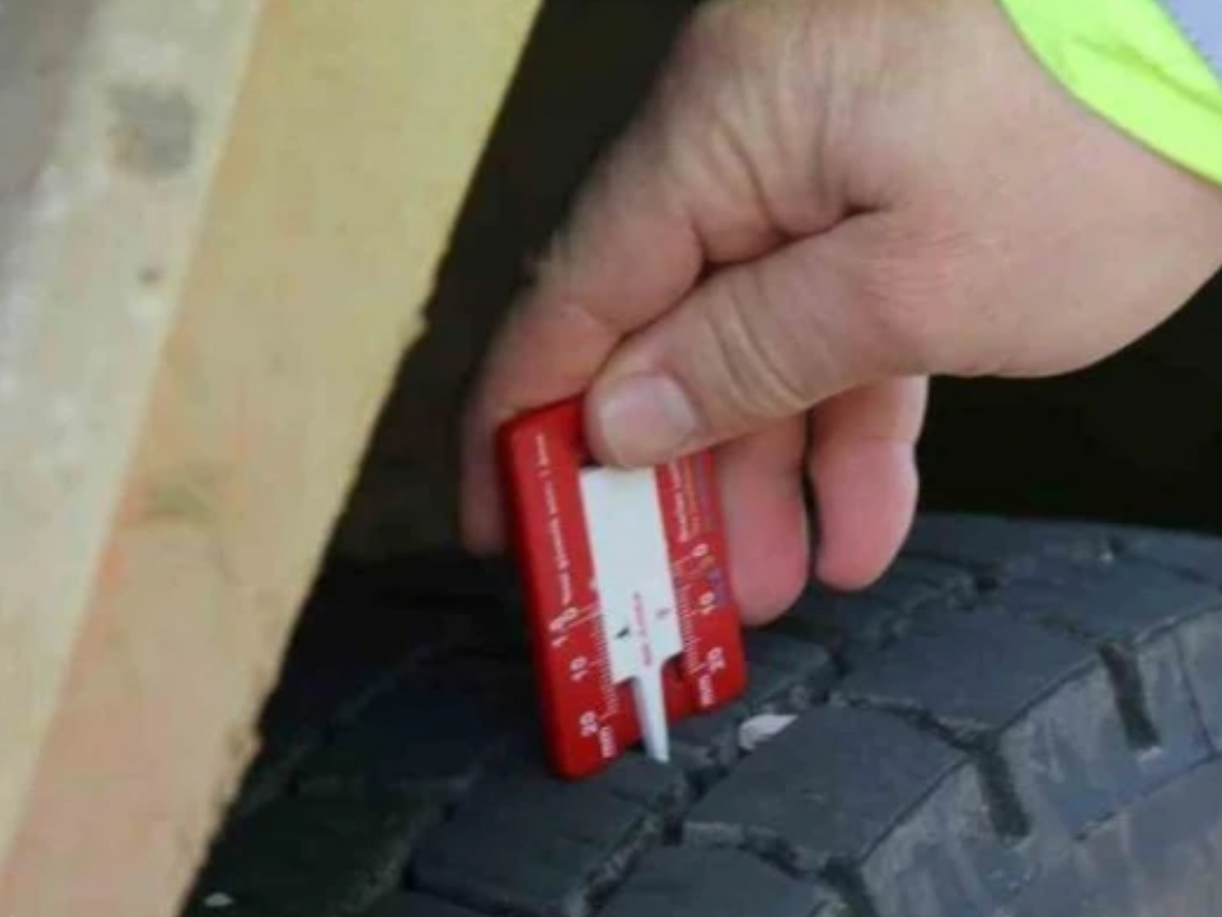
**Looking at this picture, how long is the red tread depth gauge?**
2.6 in

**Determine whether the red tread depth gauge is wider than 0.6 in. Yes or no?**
yes

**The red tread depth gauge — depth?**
30.9 in

